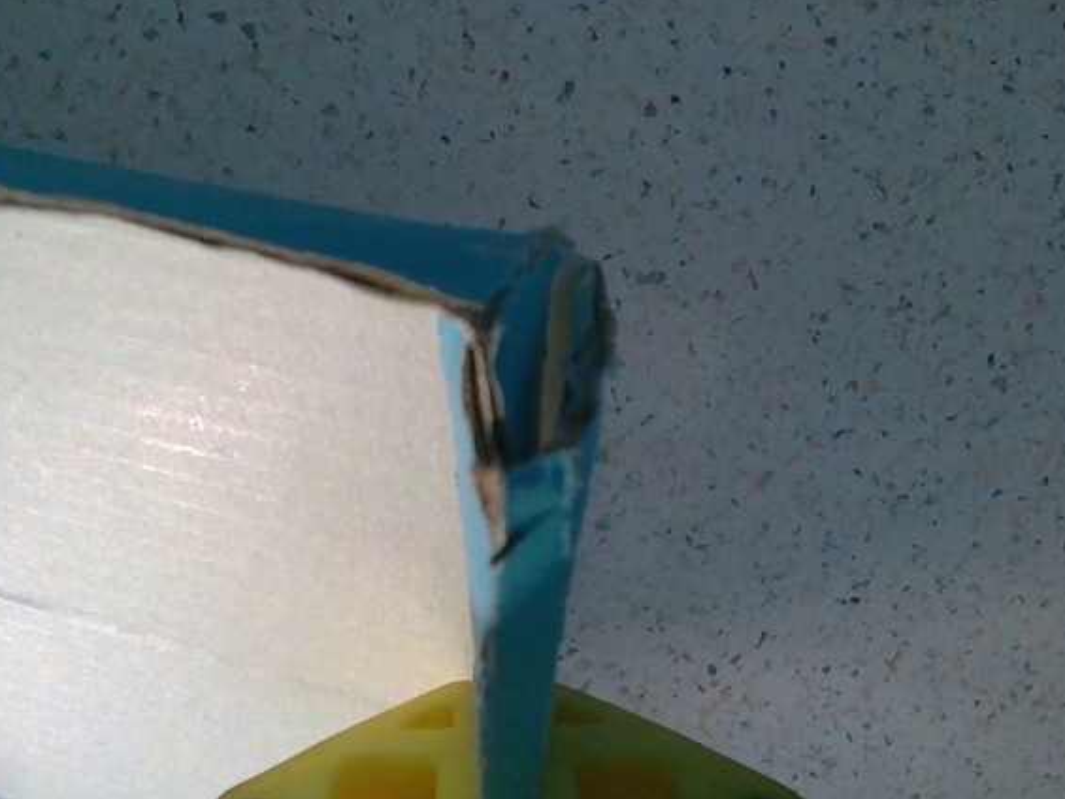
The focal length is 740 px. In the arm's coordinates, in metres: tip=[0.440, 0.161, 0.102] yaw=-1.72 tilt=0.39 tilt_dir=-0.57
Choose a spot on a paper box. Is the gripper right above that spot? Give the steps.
Paper box: at (172, 479)
Where the gripper would land: (441, 555)
Gap right in the image ~ -0.058 m
Gap up in the image ~ 0.023 m
Image right, in the arm's axes = (cos(yaw), sin(yaw)) = (cos(-1.72), sin(-1.72)) = (-0.149, -0.989)
Image up, in the arm's axes = (-sin(yaw), cos(yaw)) = (0.989, -0.149)
Move = gap right * image right + gap up * image up = -0.058 * (-0.149, -0.989) + 0.023 * (0.989, -0.149) = (0.031, 0.054) m
New position = tip + move = (0.440, 0.161) + (0.031, 0.054) = (0.471, 0.215) m
Length of the move = sqrt(0.031**2 + 0.054**2) = 0.062 m
Lined up (within 0.02 m)? 0.062 >= 0.02, so no
